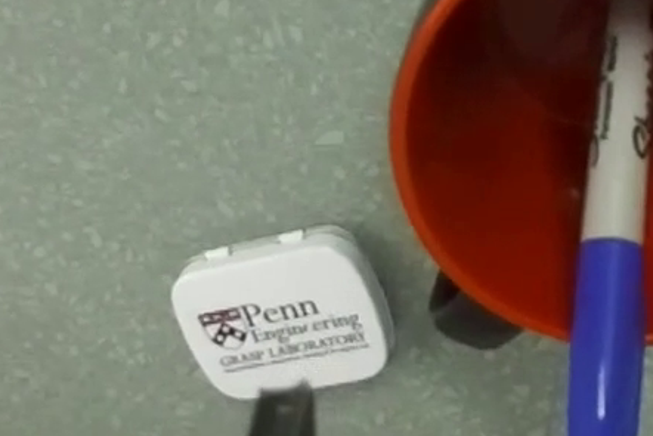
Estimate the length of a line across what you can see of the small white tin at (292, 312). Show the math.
Actual size ≈ 6.2 cm
Edges: (182, 333), (384, 296)
Size in the image = √((384 - 182)² + (333 - 296)²) = 205 px
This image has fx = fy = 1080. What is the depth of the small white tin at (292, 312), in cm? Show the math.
Depth = focal length · actual size / size in the image = 1080 · 6.2 / 205 = 32.7 cm
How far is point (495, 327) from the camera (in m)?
0.25
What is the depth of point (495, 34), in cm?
25.0
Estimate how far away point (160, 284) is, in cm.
33.4
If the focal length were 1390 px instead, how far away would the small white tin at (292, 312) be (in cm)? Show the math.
Depth = focal length · actual size / size in the image = 1390 · 6.2 / 205 = 42.0 cm
